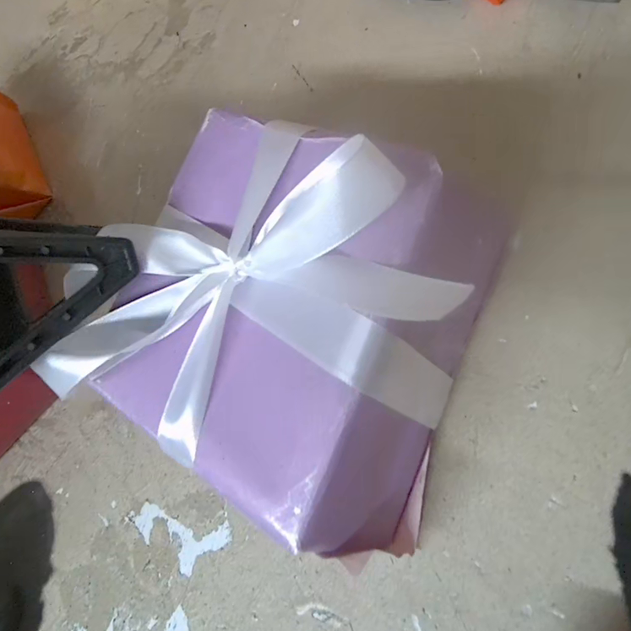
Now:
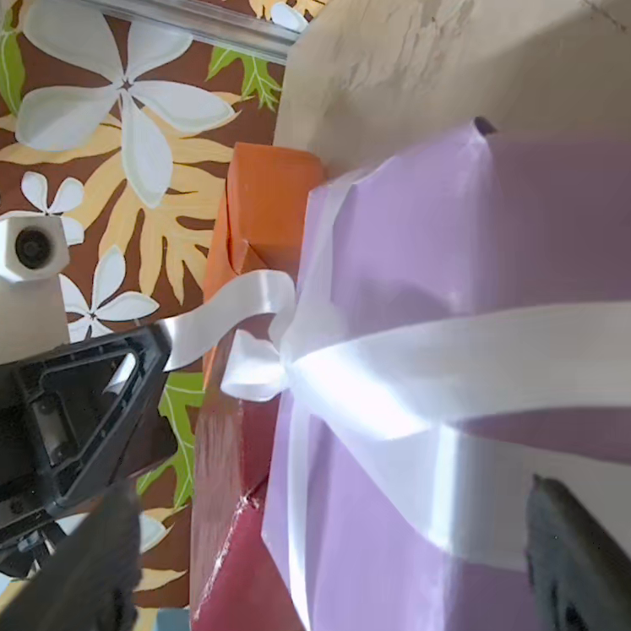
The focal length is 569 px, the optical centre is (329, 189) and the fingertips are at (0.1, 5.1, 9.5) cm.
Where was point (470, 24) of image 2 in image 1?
[210, 49]
